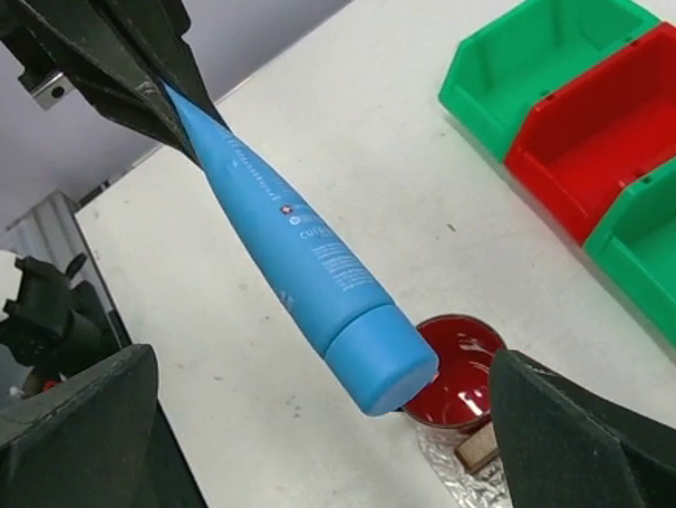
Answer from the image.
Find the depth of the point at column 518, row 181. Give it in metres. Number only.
0.611
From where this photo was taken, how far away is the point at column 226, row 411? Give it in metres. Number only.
0.591
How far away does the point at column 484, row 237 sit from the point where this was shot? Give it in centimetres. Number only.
59.3
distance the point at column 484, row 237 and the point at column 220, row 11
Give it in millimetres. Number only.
491
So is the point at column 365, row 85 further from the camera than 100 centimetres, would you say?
No
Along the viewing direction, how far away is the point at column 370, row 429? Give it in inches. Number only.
20.9
